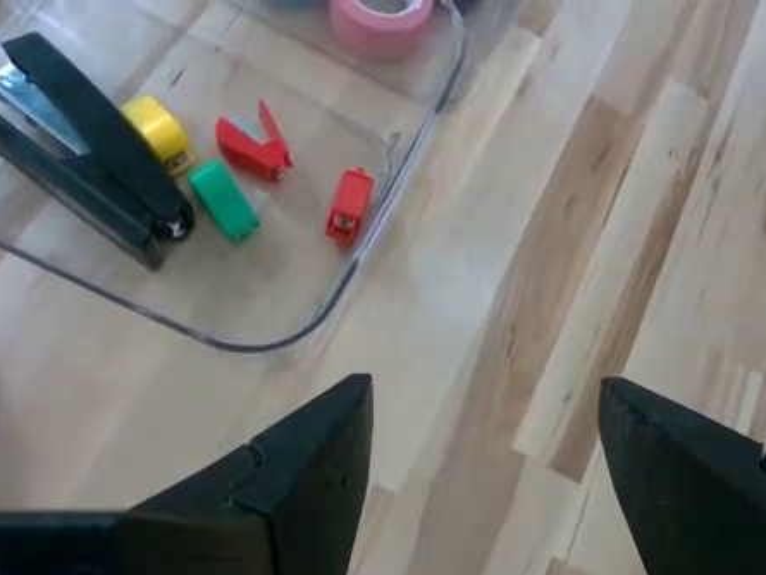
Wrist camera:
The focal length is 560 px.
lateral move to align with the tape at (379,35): 4.8 cm left
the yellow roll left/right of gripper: left
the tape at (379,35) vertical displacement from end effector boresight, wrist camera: 10.0 cm up
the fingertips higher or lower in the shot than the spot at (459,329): lower
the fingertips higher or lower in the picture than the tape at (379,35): lower
